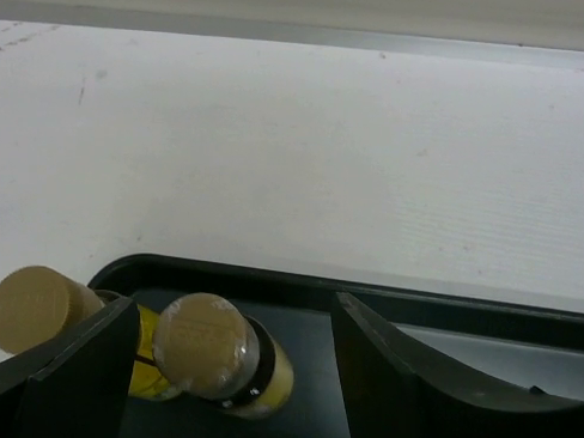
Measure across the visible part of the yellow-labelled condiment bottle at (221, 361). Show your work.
True span ≈ 2.5 cm
Edges: (203, 397), (244, 317)
Span in the image = √((244 - 203)² + (397 - 317)²) = 90 px
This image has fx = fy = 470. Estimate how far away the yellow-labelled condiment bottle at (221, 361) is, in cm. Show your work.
Depth = focal length × true span / span in the image = 470 × 2.5 / 90 = 13.1 cm
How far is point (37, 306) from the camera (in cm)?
14.1
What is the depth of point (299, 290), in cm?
27.0
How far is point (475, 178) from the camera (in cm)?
30.1
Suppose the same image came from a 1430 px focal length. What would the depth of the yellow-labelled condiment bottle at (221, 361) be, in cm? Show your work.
Depth = focal length × true span / span in the image = 1430 × 2.5 / 90 = 39.7 cm
